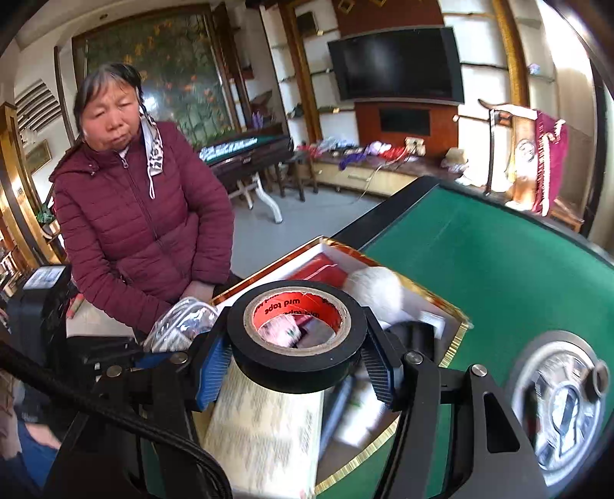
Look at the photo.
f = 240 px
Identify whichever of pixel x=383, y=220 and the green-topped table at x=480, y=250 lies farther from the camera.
Farther: pixel x=383, y=220

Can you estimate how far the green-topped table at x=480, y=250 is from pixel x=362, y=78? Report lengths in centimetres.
approx 203.9 cm

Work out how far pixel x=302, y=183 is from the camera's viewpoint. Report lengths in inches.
Estimated at 84.8 in.

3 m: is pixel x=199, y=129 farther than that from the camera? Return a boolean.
false

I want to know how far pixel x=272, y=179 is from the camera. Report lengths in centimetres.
Roughly 249.0 cm.

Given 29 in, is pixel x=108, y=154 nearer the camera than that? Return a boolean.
true

